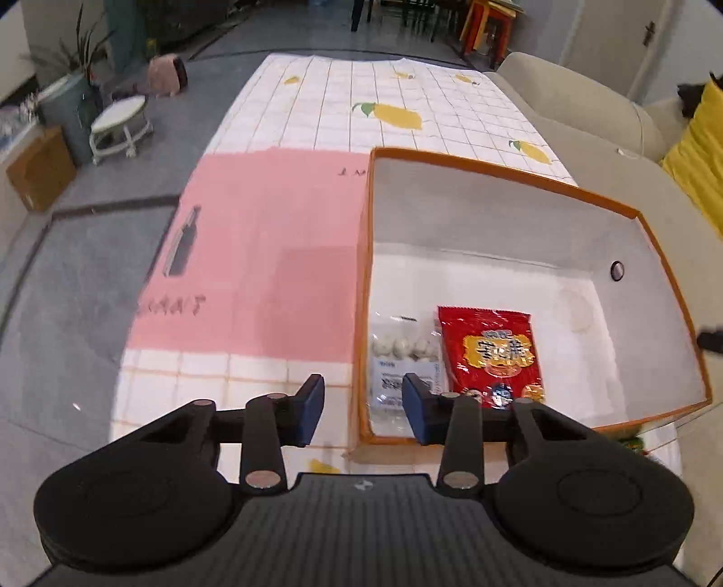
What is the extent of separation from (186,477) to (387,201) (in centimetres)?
27.2

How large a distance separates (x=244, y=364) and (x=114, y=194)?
3.644 feet

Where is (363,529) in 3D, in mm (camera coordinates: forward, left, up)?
(48, 0, -38)

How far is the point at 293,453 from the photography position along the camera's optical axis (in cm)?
23.1

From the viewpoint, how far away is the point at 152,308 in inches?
11.04

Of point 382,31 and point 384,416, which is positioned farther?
point 382,31

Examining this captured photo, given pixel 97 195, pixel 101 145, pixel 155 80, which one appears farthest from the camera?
pixel 155 80

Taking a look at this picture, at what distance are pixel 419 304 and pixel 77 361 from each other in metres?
0.836

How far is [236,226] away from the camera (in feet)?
1.113

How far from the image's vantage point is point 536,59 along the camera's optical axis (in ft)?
2.269

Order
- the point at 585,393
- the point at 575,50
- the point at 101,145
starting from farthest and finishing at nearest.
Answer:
the point at 575,50
the point at 101,145
the point at 585,393

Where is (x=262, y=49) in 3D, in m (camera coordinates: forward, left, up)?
(1.795, 0.706, 1.774)

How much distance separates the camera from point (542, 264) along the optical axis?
0.345m

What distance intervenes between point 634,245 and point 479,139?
0.323m

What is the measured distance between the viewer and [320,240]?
1.108 feet

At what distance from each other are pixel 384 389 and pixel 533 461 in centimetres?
19.5

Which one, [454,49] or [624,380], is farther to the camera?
[454,49]

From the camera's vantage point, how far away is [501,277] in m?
0.332

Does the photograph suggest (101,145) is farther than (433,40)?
No

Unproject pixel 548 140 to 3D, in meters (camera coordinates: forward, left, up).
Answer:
(0.576, -0.391, 0.344)

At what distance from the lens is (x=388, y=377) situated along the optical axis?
0.258 meters

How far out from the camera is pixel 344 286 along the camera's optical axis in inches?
12.30

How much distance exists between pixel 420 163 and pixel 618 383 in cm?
30.5
